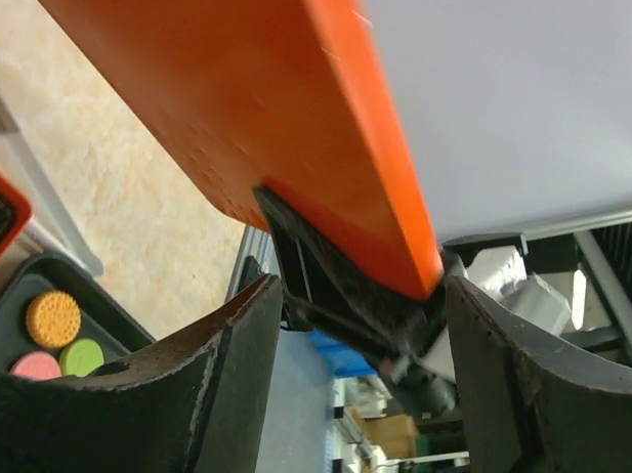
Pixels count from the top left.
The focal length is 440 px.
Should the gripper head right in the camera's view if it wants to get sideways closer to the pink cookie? no
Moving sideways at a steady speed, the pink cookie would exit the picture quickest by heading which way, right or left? left
